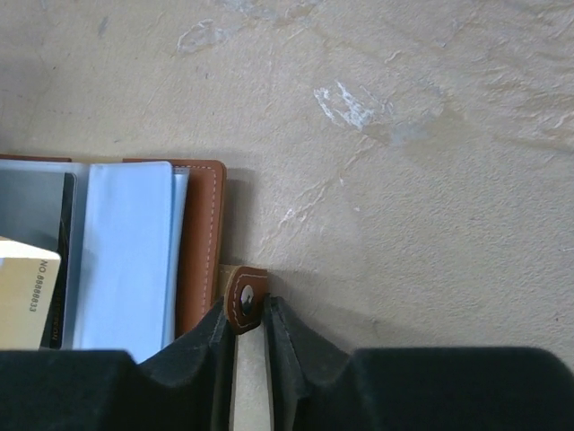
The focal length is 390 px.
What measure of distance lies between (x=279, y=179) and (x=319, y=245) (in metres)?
0.03

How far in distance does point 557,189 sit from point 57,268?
0.629ft

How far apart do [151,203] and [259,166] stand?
0.155ft

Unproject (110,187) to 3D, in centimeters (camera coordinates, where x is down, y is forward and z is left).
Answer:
(-1.2, 16.6, 7.8)

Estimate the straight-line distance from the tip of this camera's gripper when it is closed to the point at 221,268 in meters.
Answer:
0.02

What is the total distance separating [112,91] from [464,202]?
0.17 m

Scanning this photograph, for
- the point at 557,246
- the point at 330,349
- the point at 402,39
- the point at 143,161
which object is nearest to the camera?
the point at 330,349

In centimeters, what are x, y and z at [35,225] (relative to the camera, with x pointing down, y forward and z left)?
(0.5, 18.0, 12.3)

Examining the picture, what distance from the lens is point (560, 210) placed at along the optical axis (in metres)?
0.13

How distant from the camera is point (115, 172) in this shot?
0.540 ft

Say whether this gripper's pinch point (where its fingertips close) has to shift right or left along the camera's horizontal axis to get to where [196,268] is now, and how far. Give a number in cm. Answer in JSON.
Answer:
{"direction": "left", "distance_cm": 2.3}

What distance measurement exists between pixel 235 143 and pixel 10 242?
107mm

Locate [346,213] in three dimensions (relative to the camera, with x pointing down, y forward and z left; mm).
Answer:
(-1, 148, -22)

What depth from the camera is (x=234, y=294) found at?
131 mm

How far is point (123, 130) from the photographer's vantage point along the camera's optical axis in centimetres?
18.8

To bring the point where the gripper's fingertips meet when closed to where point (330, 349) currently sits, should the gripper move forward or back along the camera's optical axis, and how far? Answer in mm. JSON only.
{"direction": "back", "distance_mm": 62}

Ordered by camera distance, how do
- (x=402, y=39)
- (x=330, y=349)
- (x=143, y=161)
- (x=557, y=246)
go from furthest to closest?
(x=143, y=161), (x=402, y=39), (x=557, y=246), (x=330, y=349)

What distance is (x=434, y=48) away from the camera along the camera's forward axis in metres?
0.14

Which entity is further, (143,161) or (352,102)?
(143,161)

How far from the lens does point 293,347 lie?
86 mm

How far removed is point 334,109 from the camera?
0.15 meters

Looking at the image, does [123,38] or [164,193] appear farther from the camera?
[123,38]

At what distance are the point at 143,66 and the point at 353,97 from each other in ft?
0.35

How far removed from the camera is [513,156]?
13.2 centimetres

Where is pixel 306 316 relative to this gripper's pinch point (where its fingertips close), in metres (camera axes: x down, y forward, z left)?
(0.011, 0.004, -0.021)

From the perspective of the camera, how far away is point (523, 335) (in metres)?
0.13
